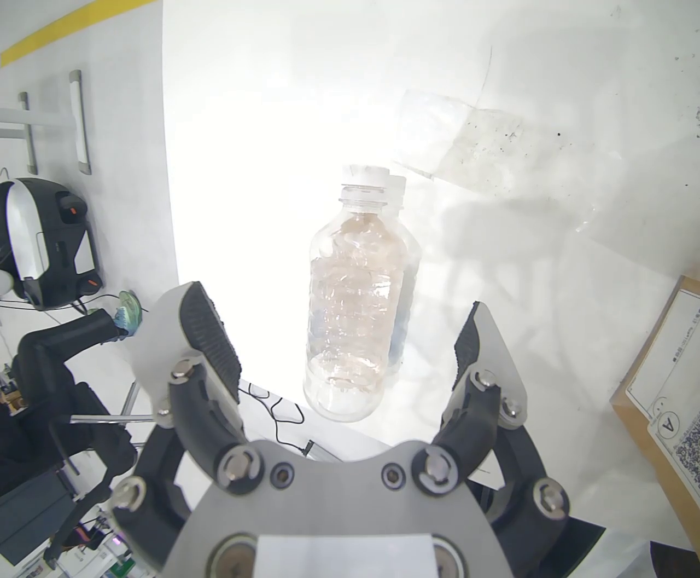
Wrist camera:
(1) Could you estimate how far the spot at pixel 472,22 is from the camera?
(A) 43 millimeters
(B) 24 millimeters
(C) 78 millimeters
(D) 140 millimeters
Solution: (D)
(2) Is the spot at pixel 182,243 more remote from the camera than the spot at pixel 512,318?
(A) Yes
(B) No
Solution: (A)
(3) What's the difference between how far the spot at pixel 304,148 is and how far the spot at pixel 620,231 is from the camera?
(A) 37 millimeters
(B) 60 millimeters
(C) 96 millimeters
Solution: (B)
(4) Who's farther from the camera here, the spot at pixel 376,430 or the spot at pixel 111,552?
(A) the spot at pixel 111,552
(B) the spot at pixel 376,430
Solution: (A)
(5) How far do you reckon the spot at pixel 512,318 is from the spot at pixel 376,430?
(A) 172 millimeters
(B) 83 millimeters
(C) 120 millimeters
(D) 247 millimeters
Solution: (A)
